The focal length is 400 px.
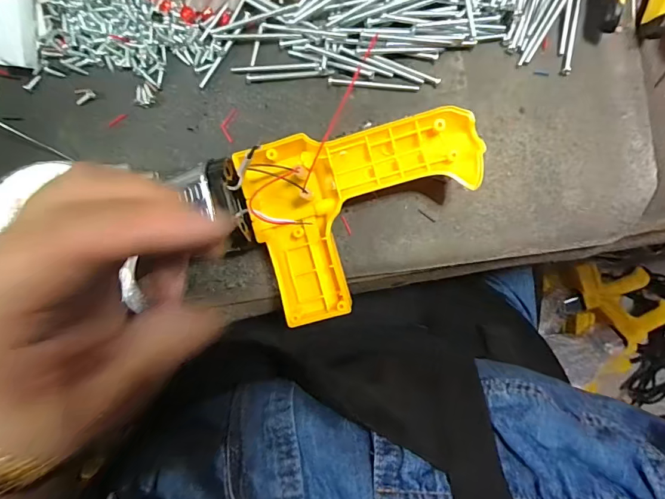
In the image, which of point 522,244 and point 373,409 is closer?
point 373,409

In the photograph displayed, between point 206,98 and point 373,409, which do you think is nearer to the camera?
point 373,409

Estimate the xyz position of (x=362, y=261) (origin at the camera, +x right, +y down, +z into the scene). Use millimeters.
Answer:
(21, 9, 284)

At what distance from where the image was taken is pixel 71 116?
0.286 metres

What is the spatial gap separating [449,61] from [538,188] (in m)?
0.109

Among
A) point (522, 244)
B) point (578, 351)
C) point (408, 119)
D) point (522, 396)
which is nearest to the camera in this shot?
point (522, 396)

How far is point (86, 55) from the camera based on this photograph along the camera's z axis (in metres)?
0.284

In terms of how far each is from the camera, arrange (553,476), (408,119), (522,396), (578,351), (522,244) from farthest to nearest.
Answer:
(578,351) → (522,244) → (408,119) → (522,396) → (553,476)

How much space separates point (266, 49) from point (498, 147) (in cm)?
17.8

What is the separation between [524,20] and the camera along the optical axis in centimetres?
27.9

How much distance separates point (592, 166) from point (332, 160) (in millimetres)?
183

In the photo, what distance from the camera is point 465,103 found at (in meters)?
0.280

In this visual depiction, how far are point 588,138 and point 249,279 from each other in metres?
0.258

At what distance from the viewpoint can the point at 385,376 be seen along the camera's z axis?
0.229 m

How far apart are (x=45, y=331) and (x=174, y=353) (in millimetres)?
38

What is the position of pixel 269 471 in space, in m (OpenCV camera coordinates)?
(-0.031, 0.109, 0.197)

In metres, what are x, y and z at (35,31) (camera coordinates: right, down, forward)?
(-0.207, -0.152, 0.280)

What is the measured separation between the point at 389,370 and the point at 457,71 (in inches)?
8.17

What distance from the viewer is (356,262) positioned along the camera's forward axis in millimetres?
284

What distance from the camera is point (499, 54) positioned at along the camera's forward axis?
28.2 centimetres

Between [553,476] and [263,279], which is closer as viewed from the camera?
[553,476]

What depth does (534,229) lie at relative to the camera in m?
0.279

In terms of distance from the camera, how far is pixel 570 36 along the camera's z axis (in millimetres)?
280
